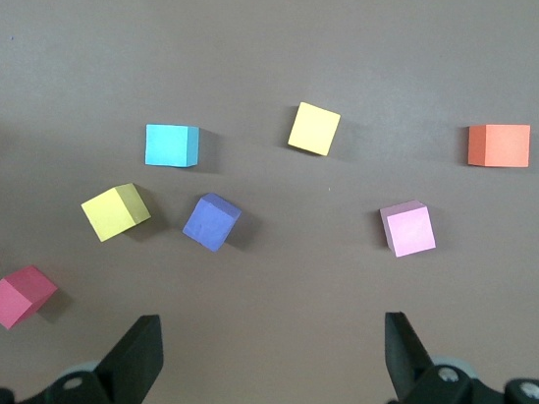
With the camera turning rightward, would whatever is at the centre of the current view leave the shot earlier or later than the light blue cube located at (172,143)?
A: later B: earlier
A
Which way should the wrist camera pan, right or left, to push the light blue cube located at (172,143) out of the image soonest?
A: right B: left
A
